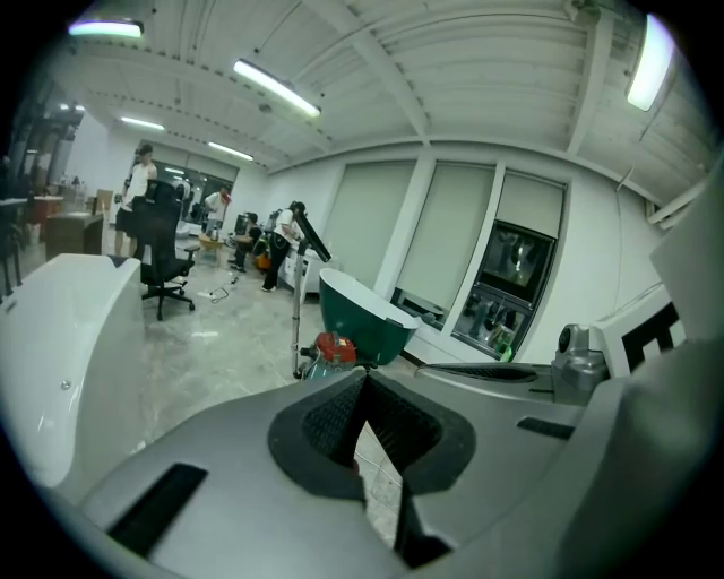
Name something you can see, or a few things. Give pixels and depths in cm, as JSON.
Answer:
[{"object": "canister", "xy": [336, 350], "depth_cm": 99.4}]

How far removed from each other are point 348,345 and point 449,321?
1176 mm

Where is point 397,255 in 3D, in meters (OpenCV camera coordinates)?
(0.422, -0.399, 2.123)

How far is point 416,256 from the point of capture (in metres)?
2.13

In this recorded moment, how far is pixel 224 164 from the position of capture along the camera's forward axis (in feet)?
11.65

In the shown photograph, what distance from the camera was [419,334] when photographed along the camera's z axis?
1847 mm

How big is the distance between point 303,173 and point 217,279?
313.5 centimetres

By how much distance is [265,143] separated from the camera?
3.07m

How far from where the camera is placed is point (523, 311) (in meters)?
1.43

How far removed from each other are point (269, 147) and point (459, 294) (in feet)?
17.00

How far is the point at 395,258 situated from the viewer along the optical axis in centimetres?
213.7

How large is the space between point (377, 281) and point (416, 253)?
0.63 meters

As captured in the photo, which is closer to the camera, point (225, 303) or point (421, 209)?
point (225, 303)

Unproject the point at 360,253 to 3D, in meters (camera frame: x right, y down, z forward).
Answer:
(-0.062, -0.513, 2.655)

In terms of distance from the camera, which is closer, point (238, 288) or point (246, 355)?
point (246, 355)

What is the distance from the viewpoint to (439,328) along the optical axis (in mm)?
1980

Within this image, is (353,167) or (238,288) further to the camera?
(353,167)

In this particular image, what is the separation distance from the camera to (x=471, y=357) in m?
1.53
